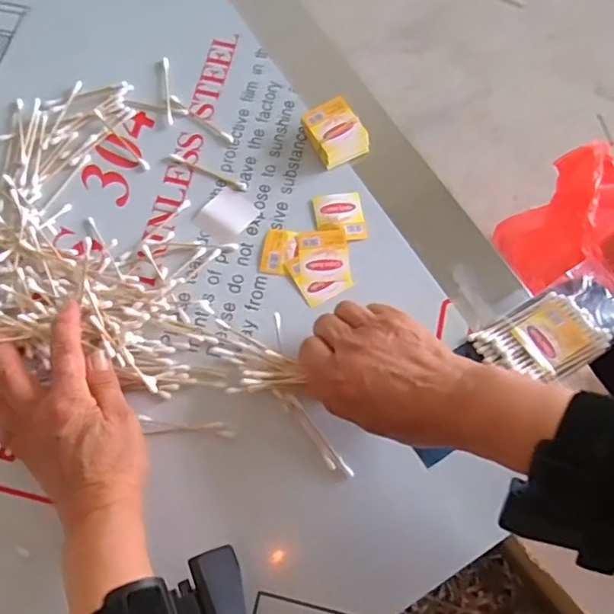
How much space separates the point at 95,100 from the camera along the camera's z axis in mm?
498

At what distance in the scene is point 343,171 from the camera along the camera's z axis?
48.0cm

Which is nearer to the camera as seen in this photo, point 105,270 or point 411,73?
point 105,270

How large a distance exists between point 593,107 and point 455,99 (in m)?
0.242

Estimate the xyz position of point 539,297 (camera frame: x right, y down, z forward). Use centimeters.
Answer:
(17.9, -0.7, 43.9)

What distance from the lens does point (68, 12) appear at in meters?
0.531

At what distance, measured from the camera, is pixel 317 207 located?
1.539 ft

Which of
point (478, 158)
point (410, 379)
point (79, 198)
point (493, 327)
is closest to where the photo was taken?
point (410, 379)

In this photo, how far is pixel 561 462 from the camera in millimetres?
302

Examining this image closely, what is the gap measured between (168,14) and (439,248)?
1.105 feet

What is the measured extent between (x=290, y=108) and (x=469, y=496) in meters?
0.350

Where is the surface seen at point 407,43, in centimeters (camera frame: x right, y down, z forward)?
(18.8, -48.9, 105.8)

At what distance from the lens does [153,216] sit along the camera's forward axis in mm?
468

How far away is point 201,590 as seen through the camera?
0.323 meters

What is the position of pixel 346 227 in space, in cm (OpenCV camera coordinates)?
(3.2, -6.5, 46.1)

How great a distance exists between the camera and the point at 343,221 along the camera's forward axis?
1.520ft

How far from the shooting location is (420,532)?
0.404 metres

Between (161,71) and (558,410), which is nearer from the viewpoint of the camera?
(558,410)

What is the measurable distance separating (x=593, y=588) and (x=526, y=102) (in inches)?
30.64

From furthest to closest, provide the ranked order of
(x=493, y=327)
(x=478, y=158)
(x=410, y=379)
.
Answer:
(x=478, y=158) → (x=493, y=327) → (x=410, y=379)

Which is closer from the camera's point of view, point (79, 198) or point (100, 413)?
point (100, 413)

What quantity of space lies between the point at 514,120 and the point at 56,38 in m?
0.766

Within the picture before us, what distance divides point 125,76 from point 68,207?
13.4 centimetres
